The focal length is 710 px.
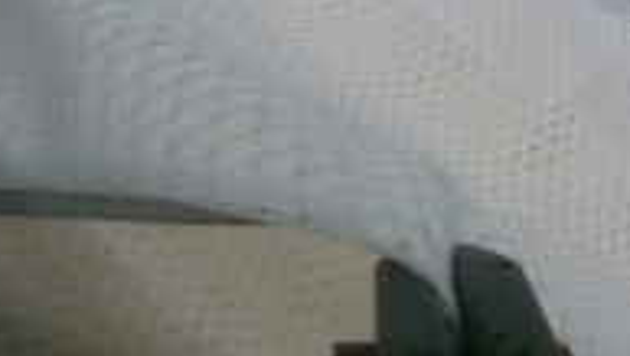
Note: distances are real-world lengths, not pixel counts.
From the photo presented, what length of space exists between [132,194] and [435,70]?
0.167m

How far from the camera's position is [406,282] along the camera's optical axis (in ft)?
0.309

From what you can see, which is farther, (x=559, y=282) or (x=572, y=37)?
(x=572, y=37)

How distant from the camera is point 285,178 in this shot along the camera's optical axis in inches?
4.36

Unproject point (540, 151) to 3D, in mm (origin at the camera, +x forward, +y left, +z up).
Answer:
(255, -82, 9)

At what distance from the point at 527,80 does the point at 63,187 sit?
193 mm

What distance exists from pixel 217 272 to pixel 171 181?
0.084 metres

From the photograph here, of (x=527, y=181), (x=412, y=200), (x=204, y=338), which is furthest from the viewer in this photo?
(x=527, y=181)

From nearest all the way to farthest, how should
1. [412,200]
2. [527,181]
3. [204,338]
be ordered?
[412,200] < [204,338] < [527,181]

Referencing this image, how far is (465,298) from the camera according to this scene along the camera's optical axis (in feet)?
0.293

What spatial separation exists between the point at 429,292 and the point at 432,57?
0.190m

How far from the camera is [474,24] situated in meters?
0.286

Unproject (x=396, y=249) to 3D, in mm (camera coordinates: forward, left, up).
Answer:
(102, -12, -10)

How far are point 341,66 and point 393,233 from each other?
16.2 centimetres

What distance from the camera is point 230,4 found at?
262 millimetres

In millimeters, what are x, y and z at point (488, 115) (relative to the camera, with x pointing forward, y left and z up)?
(258, -64, 22)

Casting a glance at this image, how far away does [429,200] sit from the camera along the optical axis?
4.58 inches

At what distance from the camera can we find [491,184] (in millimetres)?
242

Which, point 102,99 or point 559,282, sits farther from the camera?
point 559,282

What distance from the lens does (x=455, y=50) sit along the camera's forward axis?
0.897ft

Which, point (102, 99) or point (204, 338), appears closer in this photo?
point (102, 99)

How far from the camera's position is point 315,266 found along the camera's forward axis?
0.205 metres

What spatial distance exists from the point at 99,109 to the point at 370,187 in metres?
0.056
